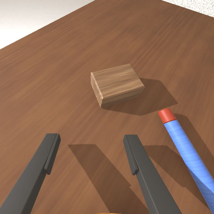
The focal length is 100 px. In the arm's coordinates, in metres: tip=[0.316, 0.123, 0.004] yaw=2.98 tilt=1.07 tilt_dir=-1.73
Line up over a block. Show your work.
Block: pixel (116, 85)
Spot straight below the gripper: (92, 138)
Offset right in the image ≈ 0.026 m
Offset up in the image ≈ 0.055 m
Image right, in the arm's axes = (cos(yaw), sin(yaw)) = (cos(2.98), sin(2.98)) = (-0.987, 0.161)
Image up, in the arm's axes = (-sin(yaw), cos(yaw)) = (-0.161, -0.987)
Move = offset right × image right + offset up × image up = 0.026 × (-0.987, 0.161) + 0.055 × (-0.161, -0.987) = (-0.035, -0.050) m
Goal = tip + move = (0.316, 0.123) + (-0.035, -0.050) = (0.281, 0.073) m
Distance to move = √((-0.035)² + (-0.050)²) = 0.061 m
Lined up to begin with (within 0.02 m)? 0.061 ≥ 0.02, so no
